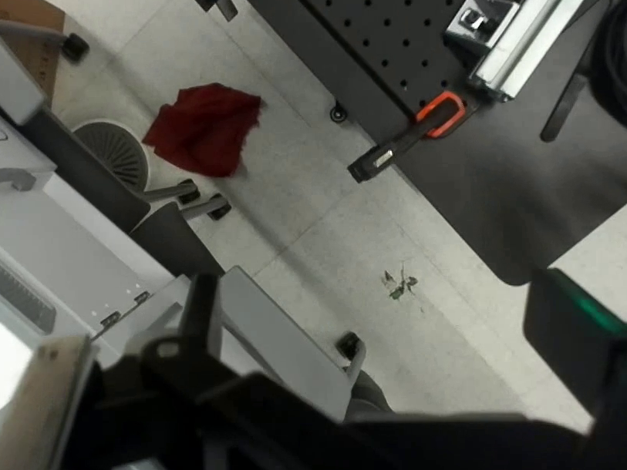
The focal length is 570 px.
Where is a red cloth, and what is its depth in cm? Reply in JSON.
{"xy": [201, 126], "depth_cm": 132.3}
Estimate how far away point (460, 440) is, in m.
0.091
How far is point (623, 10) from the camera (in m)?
0.488
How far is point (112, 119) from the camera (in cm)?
137.7
